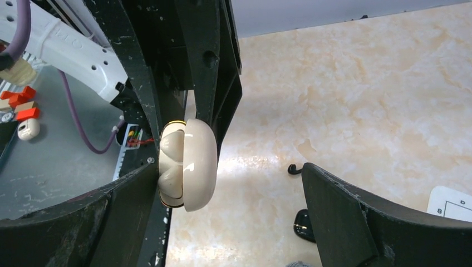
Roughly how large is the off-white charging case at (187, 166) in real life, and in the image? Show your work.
Real span ≈ 5.0 cm
Opposite edges: (185, 209), (190, 119)
Span in the image = √((190 − 185)² + (209 − 119)²) = 90 px
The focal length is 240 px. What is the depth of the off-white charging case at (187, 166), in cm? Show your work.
Distance from the camera = focal length × real span / span in the image = 240 × 5.0 / 90 = 13.3 cm
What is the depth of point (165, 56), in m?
0.164
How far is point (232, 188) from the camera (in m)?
0.424
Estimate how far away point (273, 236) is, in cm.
37.4
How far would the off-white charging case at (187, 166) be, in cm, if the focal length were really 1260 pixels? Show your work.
Distance from the camera = focal length × real span / span in the image = 1260 × 5.0 / 90 = 70.0 cm
